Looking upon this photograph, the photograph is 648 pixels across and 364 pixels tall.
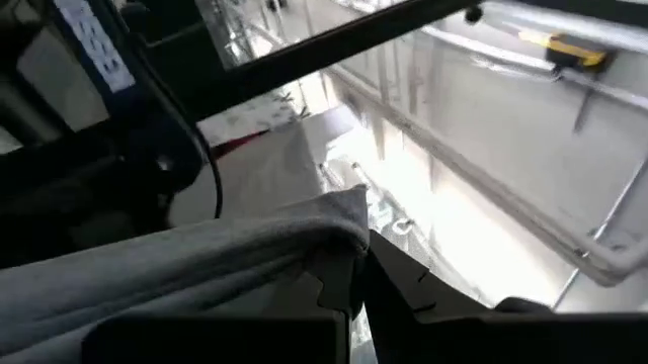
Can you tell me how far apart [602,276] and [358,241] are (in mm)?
2352

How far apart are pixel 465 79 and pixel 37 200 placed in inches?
109.09

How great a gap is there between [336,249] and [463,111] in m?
2.894

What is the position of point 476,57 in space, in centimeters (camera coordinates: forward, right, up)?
(232.8, 106.9, 92.0)

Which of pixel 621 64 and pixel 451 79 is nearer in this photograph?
pixel 621 64

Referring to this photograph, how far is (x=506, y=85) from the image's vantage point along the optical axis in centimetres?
220.7

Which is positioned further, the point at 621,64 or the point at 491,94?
the point at 491,94

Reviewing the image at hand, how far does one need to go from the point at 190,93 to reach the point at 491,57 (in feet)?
7.619

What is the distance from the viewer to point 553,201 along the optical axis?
218.1cm

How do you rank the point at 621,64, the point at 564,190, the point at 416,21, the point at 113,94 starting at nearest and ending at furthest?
the point at 113,94, the point at 416,21, the point at 621,64, the point at 564,190

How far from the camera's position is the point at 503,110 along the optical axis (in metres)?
2.308

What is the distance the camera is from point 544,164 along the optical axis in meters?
2.159

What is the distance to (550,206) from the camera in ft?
7.236

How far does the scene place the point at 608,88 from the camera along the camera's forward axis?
1.627 m

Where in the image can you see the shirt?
(339, 206)

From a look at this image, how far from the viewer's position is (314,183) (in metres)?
2.465

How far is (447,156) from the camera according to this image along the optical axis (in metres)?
2.733

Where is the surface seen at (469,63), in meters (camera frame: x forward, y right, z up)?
(2.439, 1.067, 0.918)
